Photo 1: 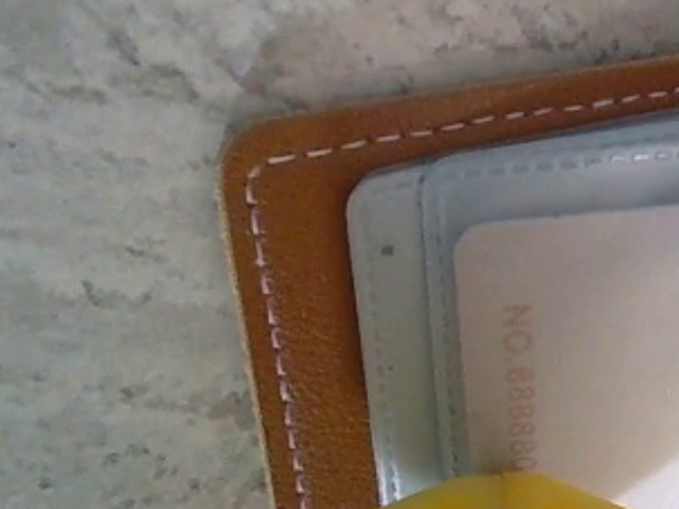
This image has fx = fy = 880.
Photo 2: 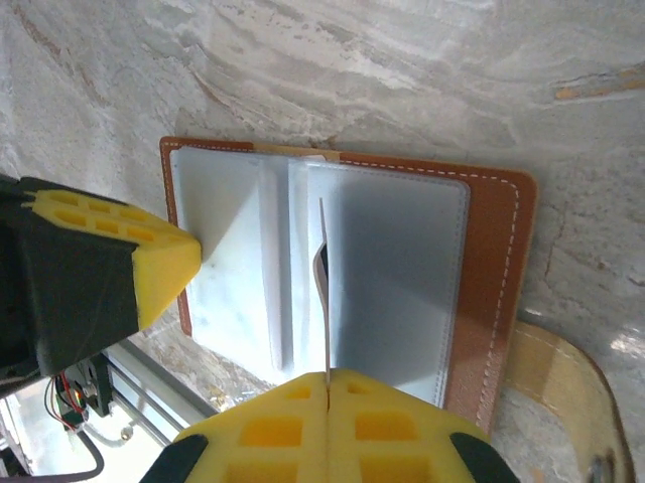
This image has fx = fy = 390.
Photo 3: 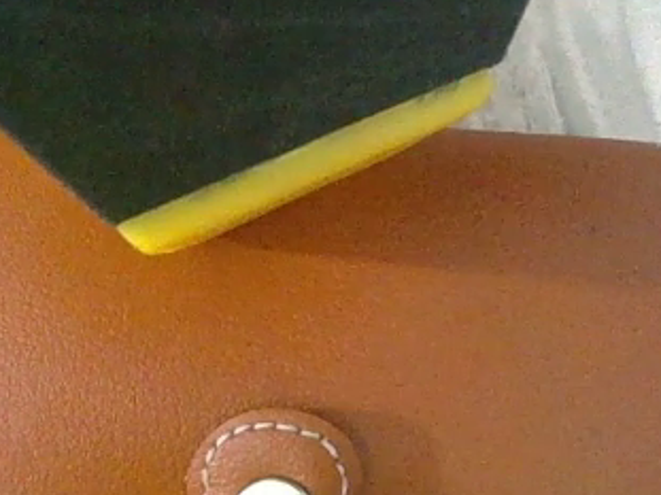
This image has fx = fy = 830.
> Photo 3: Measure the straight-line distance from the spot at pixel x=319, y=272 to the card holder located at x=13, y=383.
3.7 centimetres
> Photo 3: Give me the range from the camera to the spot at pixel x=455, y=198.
10.2 centimetres
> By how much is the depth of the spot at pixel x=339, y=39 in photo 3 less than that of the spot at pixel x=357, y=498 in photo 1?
3.2 centimetres
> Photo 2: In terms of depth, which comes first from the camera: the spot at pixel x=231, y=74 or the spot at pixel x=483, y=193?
the spot at pixel x=483, y=193
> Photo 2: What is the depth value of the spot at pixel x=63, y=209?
14.1 centimetres
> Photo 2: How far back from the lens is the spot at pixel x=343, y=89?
12.3 centimetres
